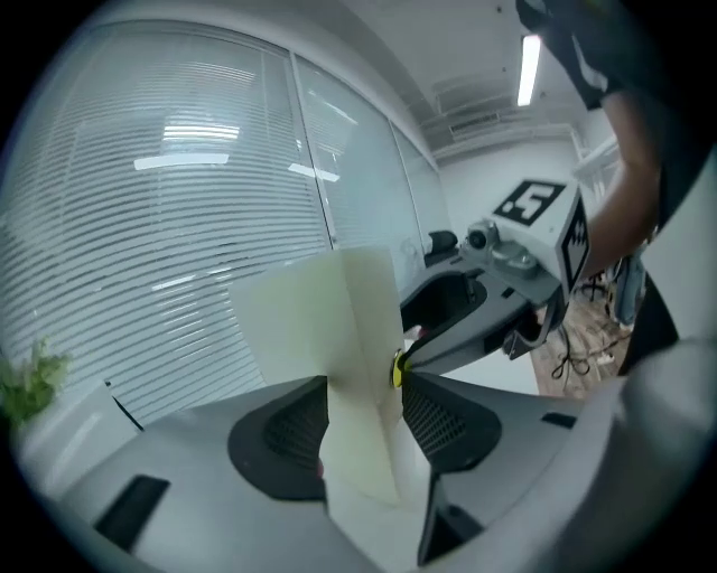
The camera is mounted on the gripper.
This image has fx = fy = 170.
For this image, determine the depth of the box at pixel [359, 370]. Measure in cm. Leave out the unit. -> 8.3
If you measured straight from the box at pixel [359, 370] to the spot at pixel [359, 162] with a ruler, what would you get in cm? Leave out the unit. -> 104.9
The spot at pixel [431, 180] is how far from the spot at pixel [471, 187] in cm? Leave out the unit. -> 117.2
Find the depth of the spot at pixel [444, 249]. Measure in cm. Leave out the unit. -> 137.0
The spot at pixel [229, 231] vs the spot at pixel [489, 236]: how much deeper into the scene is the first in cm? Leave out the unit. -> 24.1
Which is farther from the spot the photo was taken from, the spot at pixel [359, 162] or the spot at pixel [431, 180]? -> spot at pixel [431, 180]
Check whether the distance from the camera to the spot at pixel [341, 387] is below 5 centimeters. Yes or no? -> no
